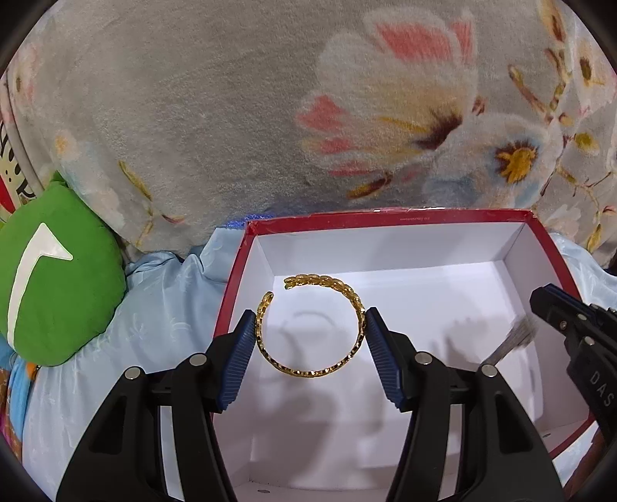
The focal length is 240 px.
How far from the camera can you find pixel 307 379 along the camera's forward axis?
0.203 meters

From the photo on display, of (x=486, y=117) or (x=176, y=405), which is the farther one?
(x=486, y=117)

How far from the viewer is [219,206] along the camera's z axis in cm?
28.6

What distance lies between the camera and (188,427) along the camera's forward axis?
0.042m

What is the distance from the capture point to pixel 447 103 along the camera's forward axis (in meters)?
0.162

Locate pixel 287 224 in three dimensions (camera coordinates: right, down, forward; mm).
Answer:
(-20, -25, 227)

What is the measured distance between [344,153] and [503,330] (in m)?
0.268

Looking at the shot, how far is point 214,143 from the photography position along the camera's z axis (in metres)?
0.215

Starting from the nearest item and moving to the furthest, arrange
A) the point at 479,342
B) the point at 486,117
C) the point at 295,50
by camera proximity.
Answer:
the point at 295,50 < the point at 486,117 < the point at 479,342

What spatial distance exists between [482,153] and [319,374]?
27.2 cm

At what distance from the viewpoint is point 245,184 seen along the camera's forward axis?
263 mm

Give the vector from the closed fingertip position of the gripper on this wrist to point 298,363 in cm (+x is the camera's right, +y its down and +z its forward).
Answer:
(-1.0, 7.7, 8.5)

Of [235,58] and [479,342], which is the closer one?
[235,58]

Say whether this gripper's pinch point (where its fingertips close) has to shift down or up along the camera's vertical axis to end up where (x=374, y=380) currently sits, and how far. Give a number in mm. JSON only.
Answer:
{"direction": "down", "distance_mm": 88}

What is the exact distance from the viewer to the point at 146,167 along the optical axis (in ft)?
0.733

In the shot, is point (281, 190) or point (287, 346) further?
point (281, 190)

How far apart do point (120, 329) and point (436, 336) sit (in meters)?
0.408

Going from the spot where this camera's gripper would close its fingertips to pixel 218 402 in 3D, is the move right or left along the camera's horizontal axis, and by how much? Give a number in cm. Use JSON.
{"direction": "left", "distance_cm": 2.7}

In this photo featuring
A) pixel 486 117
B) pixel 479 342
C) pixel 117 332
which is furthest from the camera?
pixel 117 332

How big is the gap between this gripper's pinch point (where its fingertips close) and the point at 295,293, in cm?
14.2

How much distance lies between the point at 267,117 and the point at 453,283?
0.271m

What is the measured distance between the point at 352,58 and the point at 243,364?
0.720 feet

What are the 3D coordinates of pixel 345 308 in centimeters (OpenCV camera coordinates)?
(4.0, 6.3, 25.0)

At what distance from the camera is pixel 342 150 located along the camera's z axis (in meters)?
0.221

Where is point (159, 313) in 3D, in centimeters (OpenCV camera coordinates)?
(-19.6, 8.3, 26.1)

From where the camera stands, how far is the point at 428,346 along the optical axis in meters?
0.205

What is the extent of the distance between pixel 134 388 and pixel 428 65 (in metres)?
0.269
